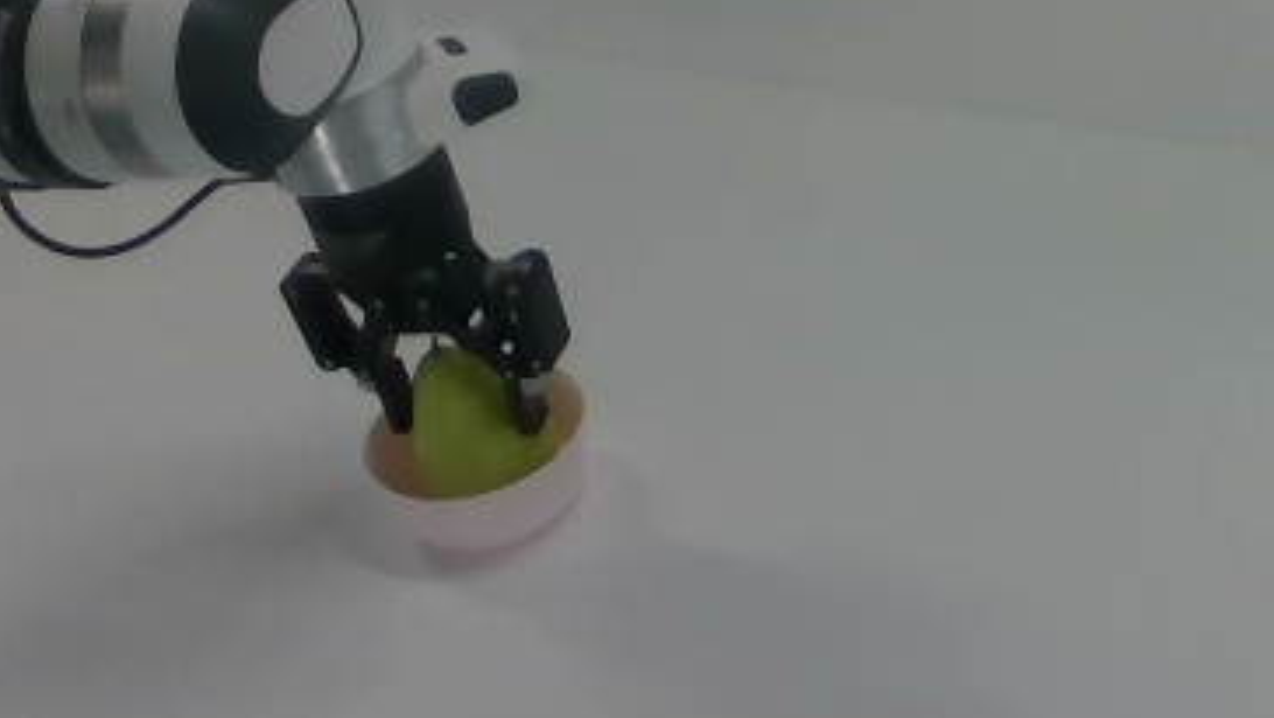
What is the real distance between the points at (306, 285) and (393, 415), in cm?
8.8
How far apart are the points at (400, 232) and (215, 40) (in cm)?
18.1
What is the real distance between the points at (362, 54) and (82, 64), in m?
0.136
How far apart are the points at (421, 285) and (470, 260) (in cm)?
2.7
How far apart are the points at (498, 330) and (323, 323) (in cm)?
9.5
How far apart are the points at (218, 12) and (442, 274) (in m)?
0.225
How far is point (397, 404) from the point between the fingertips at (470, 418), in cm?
3.9
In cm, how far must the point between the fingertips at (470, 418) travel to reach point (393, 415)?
4.0
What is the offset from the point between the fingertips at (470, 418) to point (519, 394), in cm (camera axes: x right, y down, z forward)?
3.2, -1.6, -3.6
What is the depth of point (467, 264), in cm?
105.6
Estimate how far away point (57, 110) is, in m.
0.877
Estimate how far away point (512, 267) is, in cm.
104.9
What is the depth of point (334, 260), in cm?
103.1
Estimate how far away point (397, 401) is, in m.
1.124
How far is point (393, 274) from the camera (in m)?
1.029
